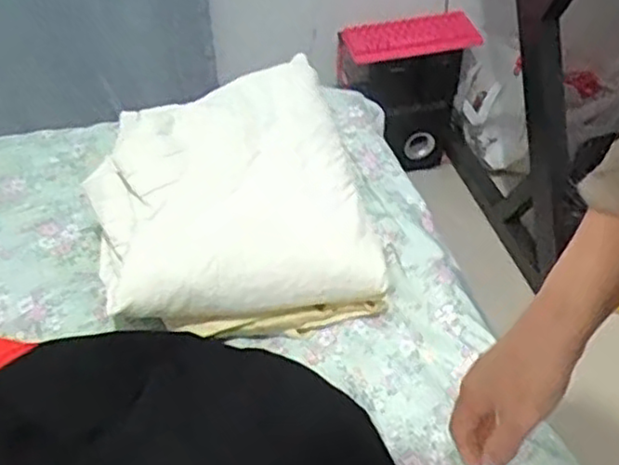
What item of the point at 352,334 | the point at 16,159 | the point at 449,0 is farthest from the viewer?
the point at 449,0

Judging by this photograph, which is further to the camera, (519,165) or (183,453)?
(519,165)

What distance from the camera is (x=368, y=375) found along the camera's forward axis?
71.0 cm

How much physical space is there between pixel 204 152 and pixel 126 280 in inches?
5.89

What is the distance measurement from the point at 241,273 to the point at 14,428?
23.7 centimetres

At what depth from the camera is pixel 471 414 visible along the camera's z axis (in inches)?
19.33

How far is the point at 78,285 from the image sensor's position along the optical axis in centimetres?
79.0

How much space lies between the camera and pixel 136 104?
58.69 inches

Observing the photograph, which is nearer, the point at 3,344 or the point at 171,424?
the point at 171,424

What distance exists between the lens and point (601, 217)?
0.43 meters

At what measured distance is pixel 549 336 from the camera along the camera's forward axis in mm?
441

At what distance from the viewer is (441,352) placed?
71.7 centimetres

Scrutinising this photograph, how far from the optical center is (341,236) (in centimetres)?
72.8

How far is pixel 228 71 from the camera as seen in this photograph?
1642 mm

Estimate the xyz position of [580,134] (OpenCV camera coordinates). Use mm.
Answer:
(649, -235, 1727)

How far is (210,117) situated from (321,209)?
15.2cm

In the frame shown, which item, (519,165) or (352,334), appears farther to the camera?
(519,165)

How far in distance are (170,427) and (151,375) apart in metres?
0.06

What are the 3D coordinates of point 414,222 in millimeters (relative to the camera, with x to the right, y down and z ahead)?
(121, -11, 831)

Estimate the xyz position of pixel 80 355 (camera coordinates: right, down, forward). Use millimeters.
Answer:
(-213, 114, 675)

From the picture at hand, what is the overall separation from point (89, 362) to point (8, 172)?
31.7 centimetres

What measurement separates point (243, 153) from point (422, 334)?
258 mm

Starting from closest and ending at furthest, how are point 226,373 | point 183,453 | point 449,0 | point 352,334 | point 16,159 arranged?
point 183,453 → point 226,373 → point 352,334 → point 16,159 → point 449,0
